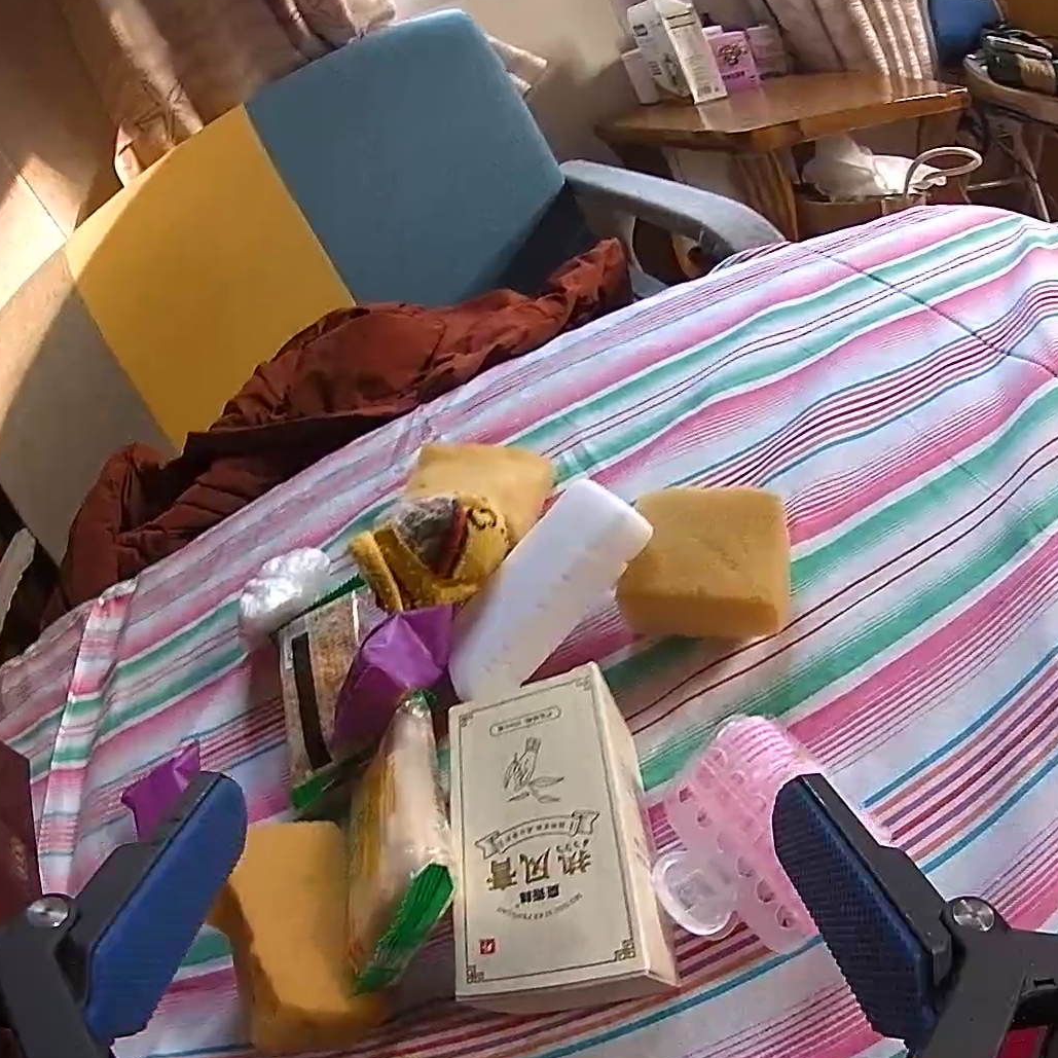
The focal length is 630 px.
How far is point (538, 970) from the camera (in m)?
0.138
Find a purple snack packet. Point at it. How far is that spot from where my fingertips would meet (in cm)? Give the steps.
Where the fingertips would meet: pixel (514, 765), depth ≈ 12.9 cm
Purple snack packet: pixel (405, 653), depth ≈ 24.6 cm
Ahead = object depth − fingertip depth = 24.6 − 12.9 = 11.7 cm
Right of the fingertips ≈ -4.2 cm
Down from the fingertips ≈ -1.2 cm
Straight-line distance = √(ahead² + right² + down²) = √(11.7² + (-4.2)² + (-1.2)²) = 12.5 cm
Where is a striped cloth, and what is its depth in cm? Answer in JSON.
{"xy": [1051, 649], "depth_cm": 16.8}
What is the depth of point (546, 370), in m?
0.418
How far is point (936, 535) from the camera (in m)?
0.224
